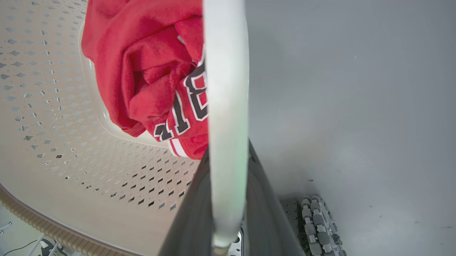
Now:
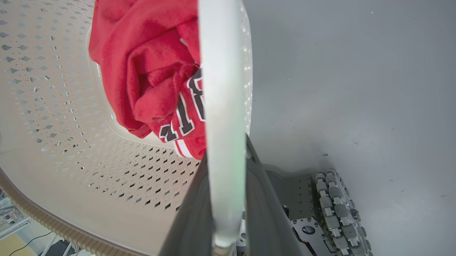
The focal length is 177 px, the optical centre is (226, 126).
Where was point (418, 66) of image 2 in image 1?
[398, 102]
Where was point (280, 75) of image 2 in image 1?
[270, 101]
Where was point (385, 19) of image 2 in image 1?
[370, 57]
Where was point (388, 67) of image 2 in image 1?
[371, 101]
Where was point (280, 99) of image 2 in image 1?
[269, 123]
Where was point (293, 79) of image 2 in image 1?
[283, 106]
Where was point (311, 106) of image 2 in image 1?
[299, 133]
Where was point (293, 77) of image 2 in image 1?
[283, 104]
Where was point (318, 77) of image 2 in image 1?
[306, 106]
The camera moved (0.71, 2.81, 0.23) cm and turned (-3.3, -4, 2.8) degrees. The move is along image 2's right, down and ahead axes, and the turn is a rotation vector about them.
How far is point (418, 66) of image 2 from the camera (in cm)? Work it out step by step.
In image 1: (398, 102)
Lens distortion: too large to triangulate
Depth ≈ 31.4 cm
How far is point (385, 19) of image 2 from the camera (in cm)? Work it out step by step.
In image 1: (370, 57)
Lens distortion: too large to triangulate
Depth ≈ 31.0 cm
